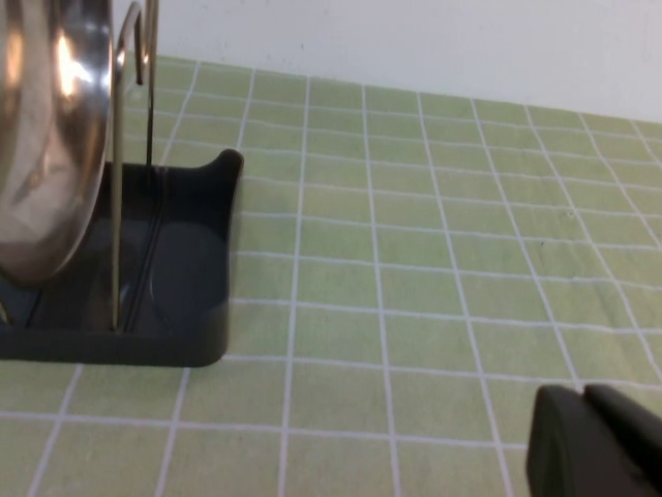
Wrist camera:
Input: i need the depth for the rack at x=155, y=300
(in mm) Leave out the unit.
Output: 340
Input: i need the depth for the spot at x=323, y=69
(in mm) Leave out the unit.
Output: 560
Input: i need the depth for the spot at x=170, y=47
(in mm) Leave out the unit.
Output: 547
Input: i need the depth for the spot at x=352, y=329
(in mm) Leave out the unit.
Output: 344
